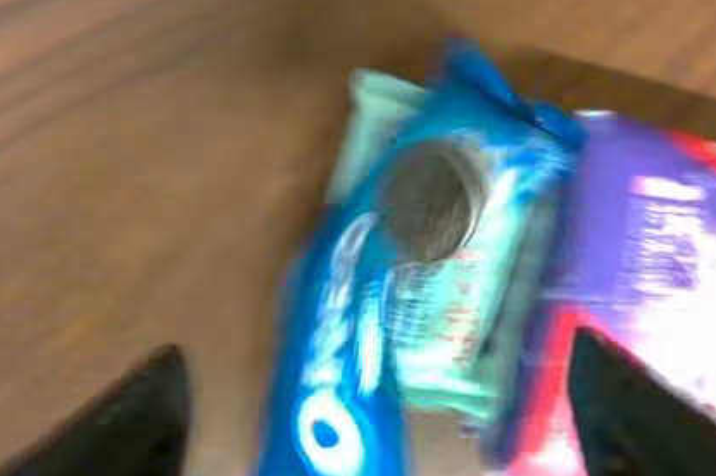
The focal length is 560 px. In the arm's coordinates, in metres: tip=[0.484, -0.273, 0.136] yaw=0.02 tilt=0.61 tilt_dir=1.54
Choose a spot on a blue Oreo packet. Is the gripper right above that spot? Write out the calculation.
Blue Oreo packet: pixel (345, 325)
Where the gripper would land: (354, 335)
Gap right in the image ≈ -0.003 m
Gap up in the image ≈ 0.003 m
Image right, in the arm's axes = (cos(yaw), sin(yaw)) = (cos(0.02), sin(0.02)) = (1.000, 0.020)
Image up, in the arm's axes = (-sin(yaw), cos(yaw)) = (-0.020, 1.000)
Move = gap right × image right + gap up × image up = -0.003 × (1.000, 0.020) + 0.003 × (-0.020, 1.000) = (-0.003, 0.003) m
Target = tip + move = (0.484, -0.273) + (-0.003, 0.003) = (0.481, -0.270) m
Length of the move = √((-0.003)² + 0.003²) = 0.004 m
Lined up (within 0.02 m)? 0.004 < 0.02, so yes
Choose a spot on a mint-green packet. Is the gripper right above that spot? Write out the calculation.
Mint-green packet: pixel (456, 323)
Where the gripper would land: (354, 335)
Gap right in the image ≈ 0.035 m
Gap up in the image ≈ 0.004 m
Image right, in the arm's axes = (cos(yaw), sin(yaw)) = (cos(0.02), sin(0.02)) = (1.000, 0.020)
Image up, in the arm's axes = (-sin(yaw), cos(yaw)) = (-0.020, 1.000)
Move = gap right × image right + gap up × image up = 0.035 × (1.000, 0.020) + 0.004 × (-0.020, 1.000) = (0.035, 0.005) m
Target = tip + move = (0.484, -0.273) + (0.035, 0.005) = (0.519, -0.268) m
Length of the move = √(0.035² + 0.005²) = 0.035 m
Lined up (within 0.02 m)? 0.035 ≥ 0.02, so no
